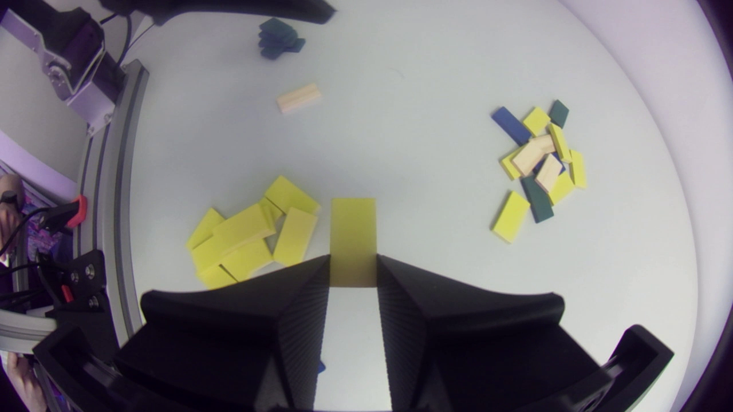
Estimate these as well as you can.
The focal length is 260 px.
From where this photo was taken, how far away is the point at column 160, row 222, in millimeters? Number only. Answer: 196
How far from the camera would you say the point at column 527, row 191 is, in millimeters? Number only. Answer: 194
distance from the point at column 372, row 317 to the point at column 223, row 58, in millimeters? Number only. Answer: 326
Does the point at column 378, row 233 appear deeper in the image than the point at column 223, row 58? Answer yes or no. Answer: No.
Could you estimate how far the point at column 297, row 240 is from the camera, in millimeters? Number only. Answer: 181
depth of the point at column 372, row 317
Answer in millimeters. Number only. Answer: 170
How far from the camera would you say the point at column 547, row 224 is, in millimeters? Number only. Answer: 188
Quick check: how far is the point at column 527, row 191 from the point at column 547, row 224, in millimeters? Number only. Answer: 37
